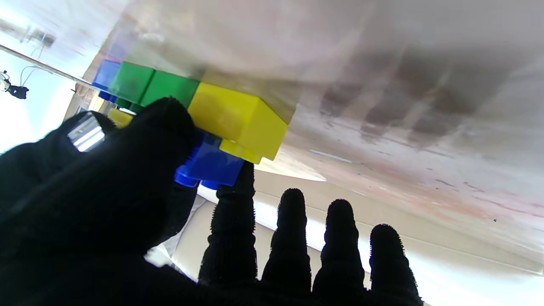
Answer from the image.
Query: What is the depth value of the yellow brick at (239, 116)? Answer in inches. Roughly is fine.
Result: 3 in
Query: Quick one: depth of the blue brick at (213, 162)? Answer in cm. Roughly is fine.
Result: 9 cm
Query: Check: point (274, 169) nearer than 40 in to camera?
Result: yes
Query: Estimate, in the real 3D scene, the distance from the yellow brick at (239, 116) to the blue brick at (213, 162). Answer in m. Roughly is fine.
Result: 0.02 m
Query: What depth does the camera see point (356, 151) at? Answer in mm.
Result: 112 mm
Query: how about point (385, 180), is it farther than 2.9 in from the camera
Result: yes
